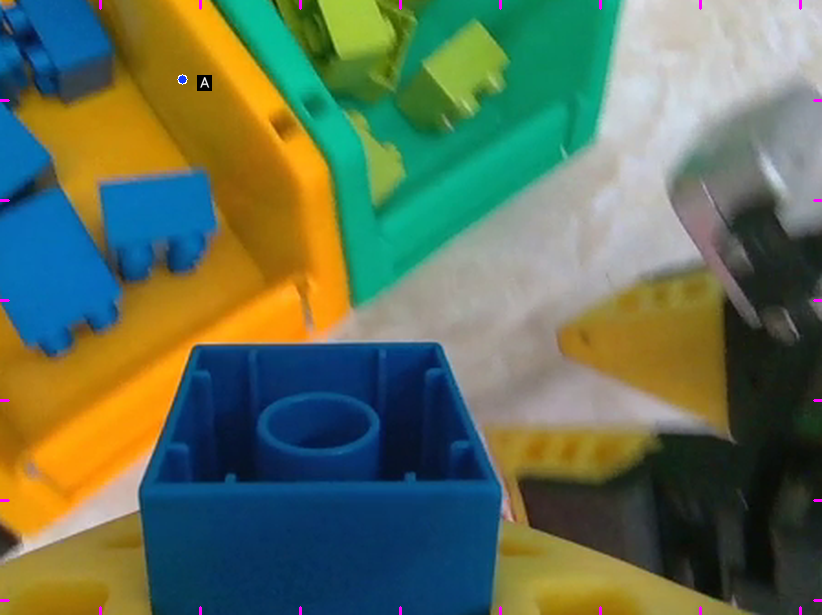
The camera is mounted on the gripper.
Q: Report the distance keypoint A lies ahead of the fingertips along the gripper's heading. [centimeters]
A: about 15 centimeters
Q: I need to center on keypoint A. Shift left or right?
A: left
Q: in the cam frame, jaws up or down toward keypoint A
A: up
